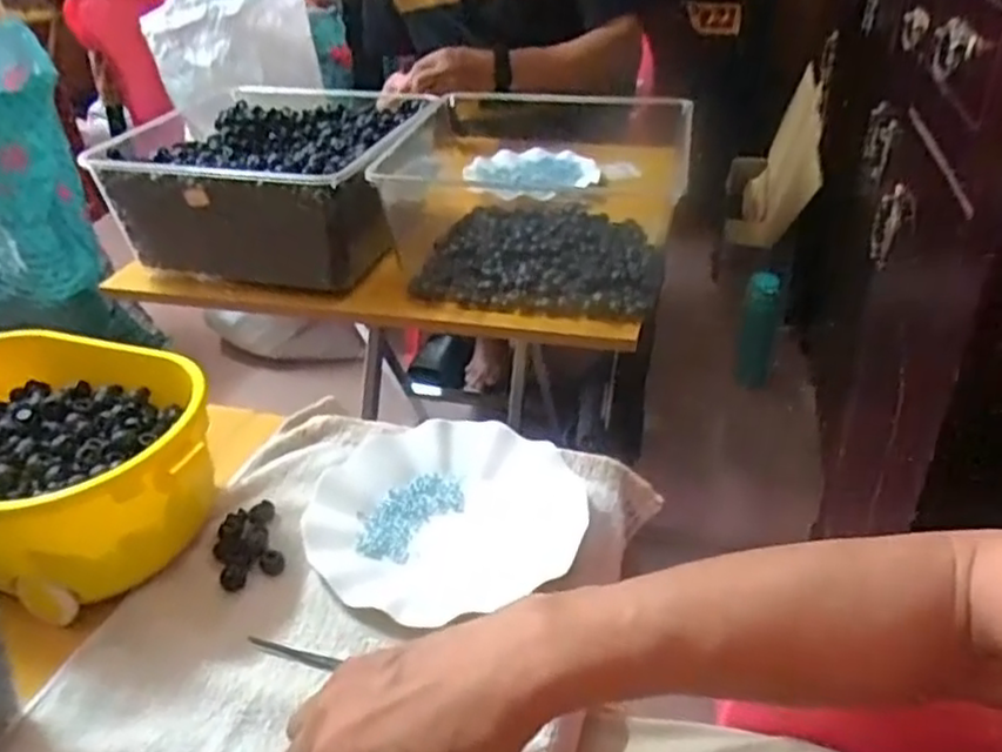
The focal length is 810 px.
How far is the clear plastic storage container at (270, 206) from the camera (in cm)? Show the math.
Endpoints: (79, 163), (437, 100)
Physical size ≈ 42.4 cm
Apparent size = √((437 − 79)² + (163 − 100)²) = 364 px
Depth = focal length × physical size / apparent size = 810 × 42.4 / 364 = 94.4 cm
